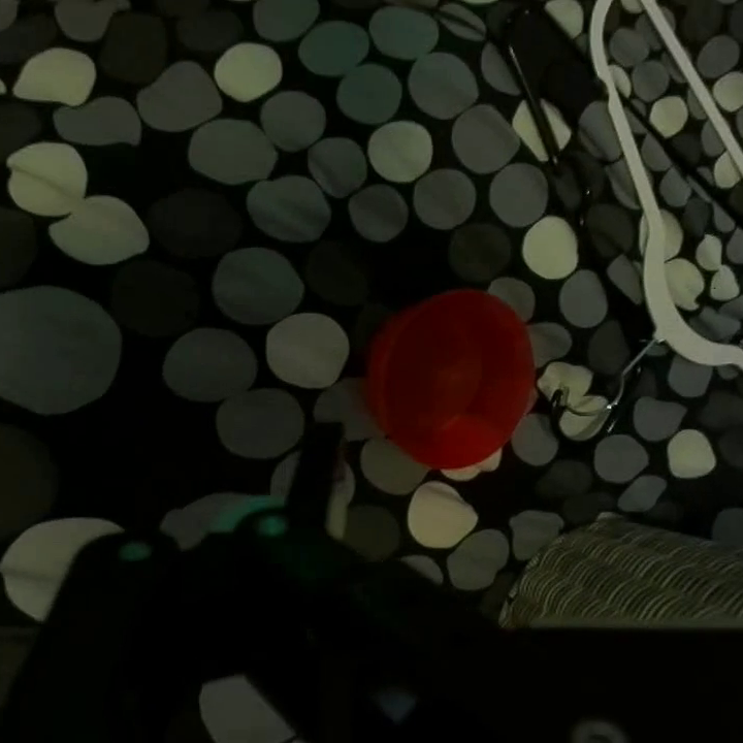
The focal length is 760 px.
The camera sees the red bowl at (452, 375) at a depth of 54.0cm.
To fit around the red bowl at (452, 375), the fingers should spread 12.2cm.
